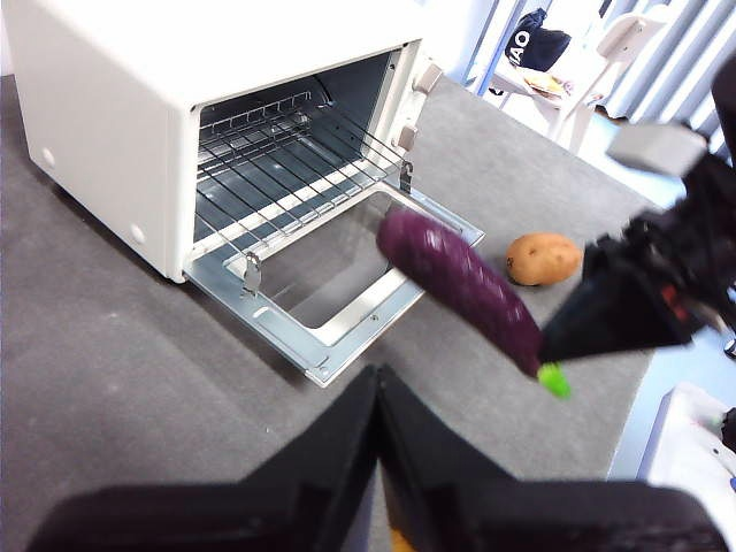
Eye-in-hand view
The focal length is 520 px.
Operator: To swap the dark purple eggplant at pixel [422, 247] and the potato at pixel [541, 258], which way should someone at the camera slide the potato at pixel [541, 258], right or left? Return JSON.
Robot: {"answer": "left"}
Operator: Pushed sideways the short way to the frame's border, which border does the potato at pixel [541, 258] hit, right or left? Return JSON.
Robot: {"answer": "right"}
